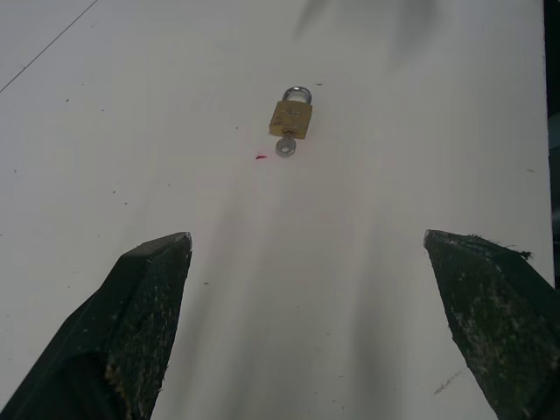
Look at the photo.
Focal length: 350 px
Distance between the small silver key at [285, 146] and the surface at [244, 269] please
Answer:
3.2 inches.
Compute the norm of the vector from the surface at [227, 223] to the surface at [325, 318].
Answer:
2.9 inches.
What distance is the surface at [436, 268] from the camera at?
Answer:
3.9 inches.
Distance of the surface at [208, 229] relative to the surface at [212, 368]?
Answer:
2.8 inches.
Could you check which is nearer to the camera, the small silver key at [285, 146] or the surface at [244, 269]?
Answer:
The surface at [244, 269].
